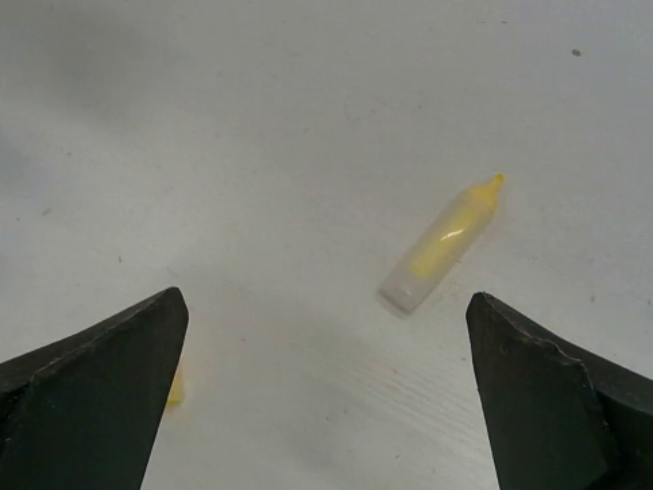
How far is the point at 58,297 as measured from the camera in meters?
0.326

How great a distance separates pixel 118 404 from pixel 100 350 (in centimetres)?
1.5

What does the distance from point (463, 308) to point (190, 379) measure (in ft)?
0.518

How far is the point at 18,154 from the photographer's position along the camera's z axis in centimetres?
37.4

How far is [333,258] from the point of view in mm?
317

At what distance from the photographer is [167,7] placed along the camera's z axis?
0.419 metres

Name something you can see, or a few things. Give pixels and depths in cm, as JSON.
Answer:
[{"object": "short yellow-tipped marker", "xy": [444, 243], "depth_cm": 30.2}]

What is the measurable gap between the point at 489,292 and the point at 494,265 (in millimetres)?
17

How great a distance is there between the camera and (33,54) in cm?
41.3

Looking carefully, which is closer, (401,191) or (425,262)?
(425,262)

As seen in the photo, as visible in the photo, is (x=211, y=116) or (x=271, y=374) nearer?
(x=271, y=374)

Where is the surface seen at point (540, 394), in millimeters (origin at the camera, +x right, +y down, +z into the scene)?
(39, 27, 95)

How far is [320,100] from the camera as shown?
1.202 feet

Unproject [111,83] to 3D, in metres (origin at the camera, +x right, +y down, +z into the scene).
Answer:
(-0.158, -0.119, 0.393)

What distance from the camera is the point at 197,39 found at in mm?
402

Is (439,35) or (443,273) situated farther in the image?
(439,35)

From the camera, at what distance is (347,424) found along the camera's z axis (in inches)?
10.96

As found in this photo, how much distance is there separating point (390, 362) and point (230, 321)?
95mm
